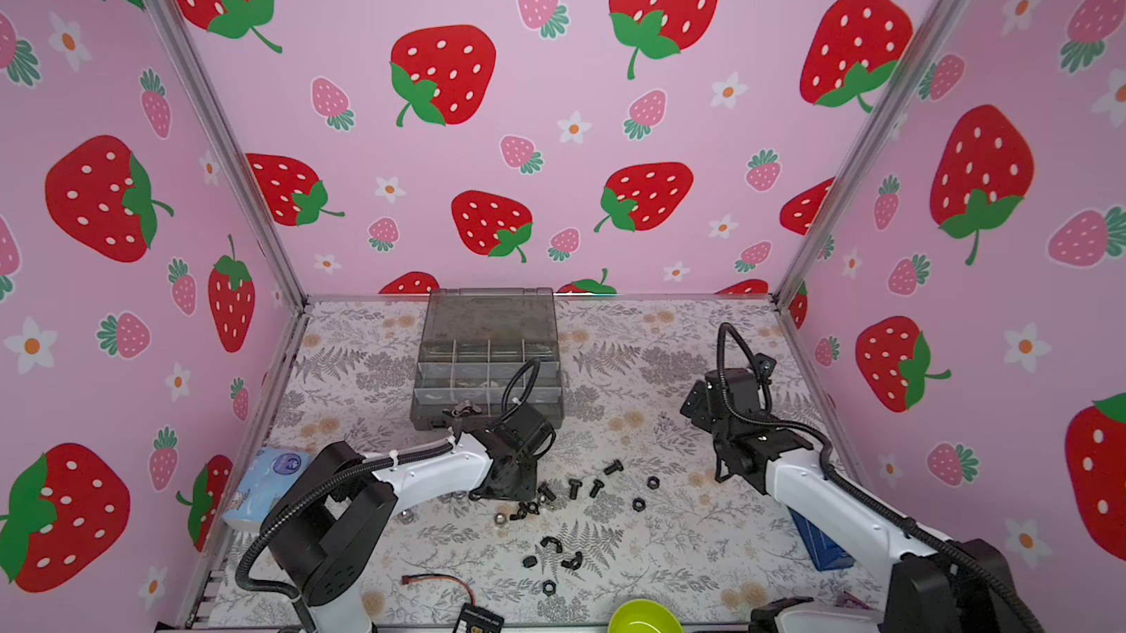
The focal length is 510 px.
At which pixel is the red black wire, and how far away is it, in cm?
(404, 579), 83.3 cm
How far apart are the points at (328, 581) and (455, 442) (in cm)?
20.0
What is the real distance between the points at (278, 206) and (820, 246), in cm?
118.1
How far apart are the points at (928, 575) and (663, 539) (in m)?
0.476
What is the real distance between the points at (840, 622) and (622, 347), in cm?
66.8
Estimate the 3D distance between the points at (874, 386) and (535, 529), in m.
0.691
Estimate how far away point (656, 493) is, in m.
0.923
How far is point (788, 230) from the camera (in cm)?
113.6
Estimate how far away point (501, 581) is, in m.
0.832
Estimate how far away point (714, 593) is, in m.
0.816
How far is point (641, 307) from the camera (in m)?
1.221
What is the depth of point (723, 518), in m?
0.893
